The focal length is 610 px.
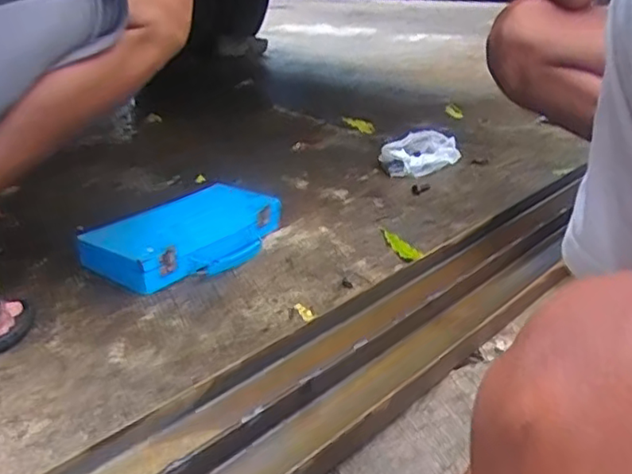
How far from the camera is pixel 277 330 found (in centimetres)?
79.2

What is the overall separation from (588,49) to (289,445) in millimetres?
575

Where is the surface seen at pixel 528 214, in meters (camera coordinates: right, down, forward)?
(0.355, -0.038, 1.023)

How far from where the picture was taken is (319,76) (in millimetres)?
2792

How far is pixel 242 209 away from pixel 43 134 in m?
0.397

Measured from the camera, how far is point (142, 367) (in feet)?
2.310

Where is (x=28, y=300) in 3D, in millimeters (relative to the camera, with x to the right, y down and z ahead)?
(-365, 80, 777)

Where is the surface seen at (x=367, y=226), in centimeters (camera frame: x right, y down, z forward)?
(9.0, -1.9, 106.9)

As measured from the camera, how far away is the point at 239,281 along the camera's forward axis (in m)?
0.892

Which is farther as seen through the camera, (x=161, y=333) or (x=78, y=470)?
(x=161, y=333)

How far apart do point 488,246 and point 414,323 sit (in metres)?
0.228

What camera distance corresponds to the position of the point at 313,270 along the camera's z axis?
91.7 centimetres

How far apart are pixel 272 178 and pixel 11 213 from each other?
510 mm

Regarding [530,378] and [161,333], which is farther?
[161,333]

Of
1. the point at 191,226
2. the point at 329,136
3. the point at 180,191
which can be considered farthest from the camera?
the point at 329,136

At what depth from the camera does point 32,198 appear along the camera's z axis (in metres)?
0.991

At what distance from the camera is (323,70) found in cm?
287.0

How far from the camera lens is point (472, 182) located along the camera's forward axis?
1.304m

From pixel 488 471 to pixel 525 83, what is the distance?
2.255ft

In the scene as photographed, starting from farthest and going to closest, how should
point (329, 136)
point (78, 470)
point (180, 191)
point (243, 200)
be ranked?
point (329, 136) > point (180, 191) > point (243, 200) > point (78, 470)

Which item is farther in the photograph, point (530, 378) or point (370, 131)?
point (370, 131)

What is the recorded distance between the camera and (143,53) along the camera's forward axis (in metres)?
0.670
